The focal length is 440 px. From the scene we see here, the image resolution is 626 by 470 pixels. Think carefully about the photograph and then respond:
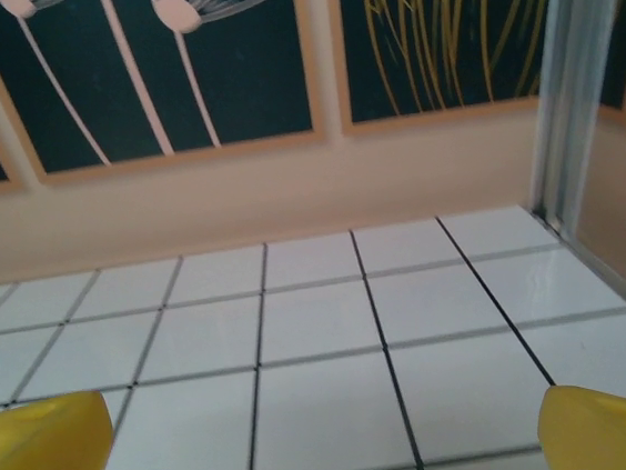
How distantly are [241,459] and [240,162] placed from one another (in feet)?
1.07

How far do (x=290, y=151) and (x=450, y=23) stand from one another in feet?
0.69

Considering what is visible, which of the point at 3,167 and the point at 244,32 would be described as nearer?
the point at 244,32

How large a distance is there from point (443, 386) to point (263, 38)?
0.36 m

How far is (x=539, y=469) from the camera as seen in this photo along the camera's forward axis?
0.24 m

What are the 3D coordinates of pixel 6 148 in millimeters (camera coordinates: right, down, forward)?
(-338, -95, 481)

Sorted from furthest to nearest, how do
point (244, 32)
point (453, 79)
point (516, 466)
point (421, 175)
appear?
point (421, 175) → point (453, 79) → point (244, 32) → point (516, 466)

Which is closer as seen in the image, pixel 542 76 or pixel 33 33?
pixel 33 33

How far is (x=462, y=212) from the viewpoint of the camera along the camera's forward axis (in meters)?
0.51

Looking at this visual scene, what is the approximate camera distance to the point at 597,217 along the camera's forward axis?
45.7 centimetres

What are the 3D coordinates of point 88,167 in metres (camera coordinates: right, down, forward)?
(-0.254, -0.076, 0.496)

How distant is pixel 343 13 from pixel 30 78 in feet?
1.06

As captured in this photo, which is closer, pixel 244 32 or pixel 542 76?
pixel 244 32

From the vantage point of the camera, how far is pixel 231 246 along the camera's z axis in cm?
54.2

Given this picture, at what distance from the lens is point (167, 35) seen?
43.9 centimetres

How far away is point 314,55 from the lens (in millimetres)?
455

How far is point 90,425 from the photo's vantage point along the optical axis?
8.6 centimetres

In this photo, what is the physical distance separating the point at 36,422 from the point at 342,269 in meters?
0.37

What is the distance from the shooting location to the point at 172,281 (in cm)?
46.8

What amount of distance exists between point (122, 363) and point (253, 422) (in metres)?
0.14

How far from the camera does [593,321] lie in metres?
0.33

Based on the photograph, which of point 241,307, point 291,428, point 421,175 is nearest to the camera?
point 291,428

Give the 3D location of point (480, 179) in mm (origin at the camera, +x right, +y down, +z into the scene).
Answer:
(199, -66, 523)
